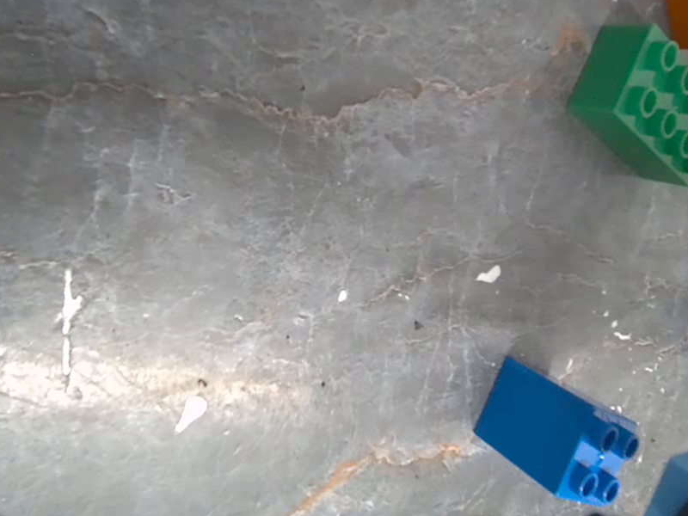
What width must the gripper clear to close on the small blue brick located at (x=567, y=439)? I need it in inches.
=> 1.2 inches
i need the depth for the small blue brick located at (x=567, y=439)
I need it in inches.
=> 7.7 inches
